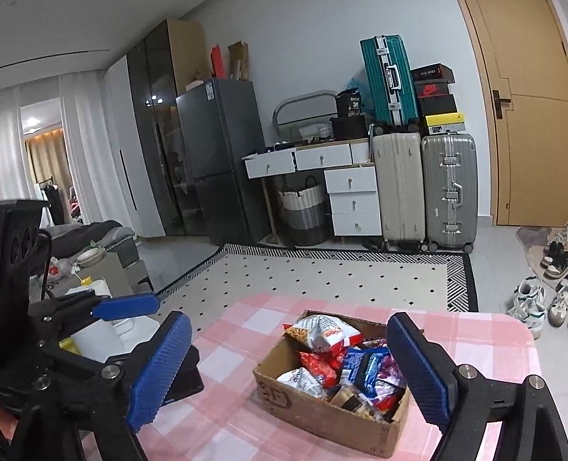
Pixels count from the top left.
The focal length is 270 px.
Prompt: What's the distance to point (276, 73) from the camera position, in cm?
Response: 215.0 centimeters

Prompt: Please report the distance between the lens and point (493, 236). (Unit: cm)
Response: 157.5 centimeters

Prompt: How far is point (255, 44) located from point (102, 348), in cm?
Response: 259.0 centimeters

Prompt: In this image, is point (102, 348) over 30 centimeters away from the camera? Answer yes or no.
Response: yes

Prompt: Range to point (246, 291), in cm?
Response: 163.7 centimeters

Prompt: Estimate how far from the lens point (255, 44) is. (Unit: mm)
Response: 2121 millimeters

